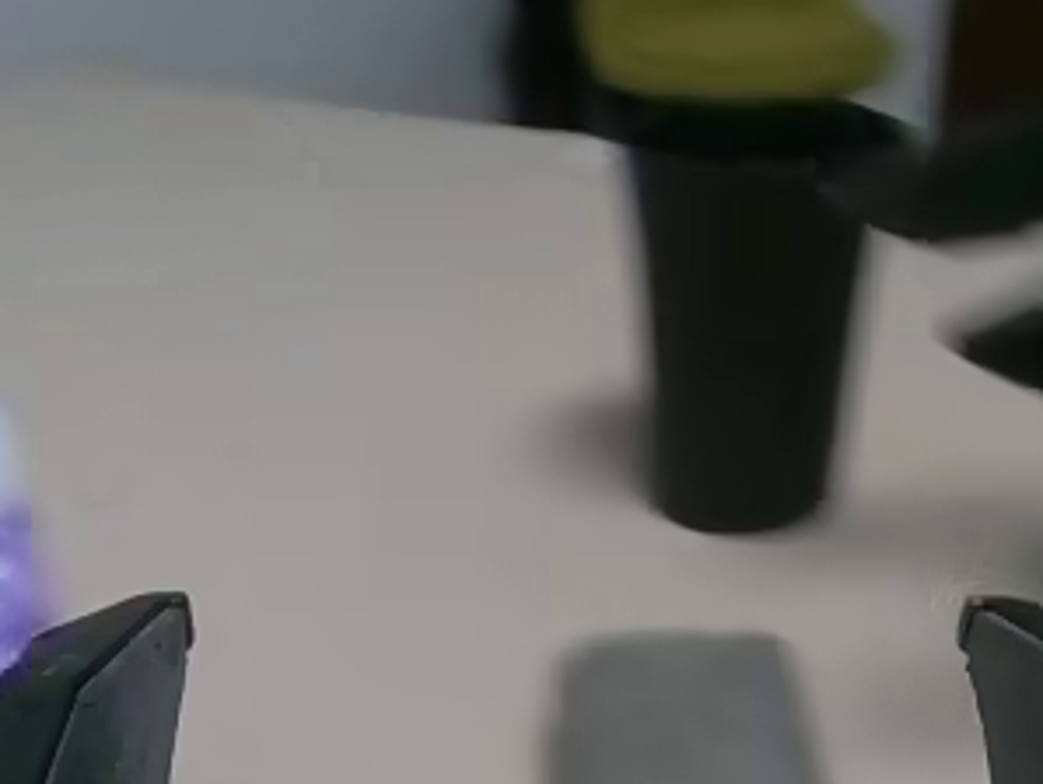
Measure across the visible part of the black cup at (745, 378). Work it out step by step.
Physical span ≈ 12.9 cm
Endpoints: (740, 530), (754, 107)
Span in pixels = √((754 - 740)² + (530 - 107)²) = 423 px
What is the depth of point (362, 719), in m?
0.352
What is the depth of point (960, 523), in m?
0.418
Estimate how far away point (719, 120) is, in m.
0.418
